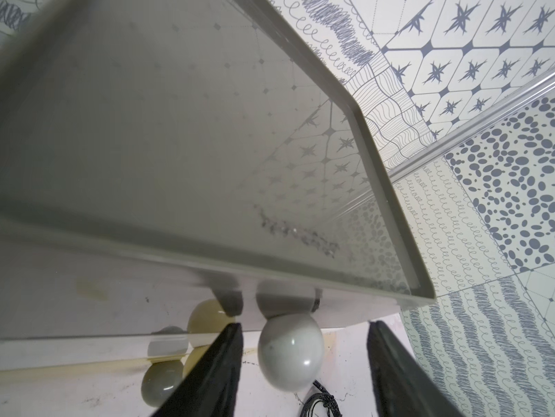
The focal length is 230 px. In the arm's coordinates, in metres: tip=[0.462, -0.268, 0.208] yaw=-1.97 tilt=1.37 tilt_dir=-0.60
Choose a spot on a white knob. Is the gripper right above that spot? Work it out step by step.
White knob: at (290, 350)
Going straight down, the gripper lands at: (305, 335)
Error right in the image ≈ -0.005 m
Error up in the image ≈ -0.005 m
Image right, in the arm's axes = (cos(yaw), sin(yaw)) = (cos(-1.97), sin(-1.97)) = (-0.389, -0.921)
Image up, in the arm's axes = (-sin(yaw), cos(yaw)) = (0.921, -0.389)
Move = error right × image right + error up × image up = -0.005 × (-0.389, -0.921) + (-0.005) × (0.921, -0.389) = (-0.003, 0.007) m
Target = tip + move = (0.462, -0.268) + (-0.003, 0.007) = (0.459, -0.261) m
Length of the move = √((-0.003)² + 0.007²) = 0.008 m
Lined up (within 0.02 m)? 0.008 < 0.02, so yes
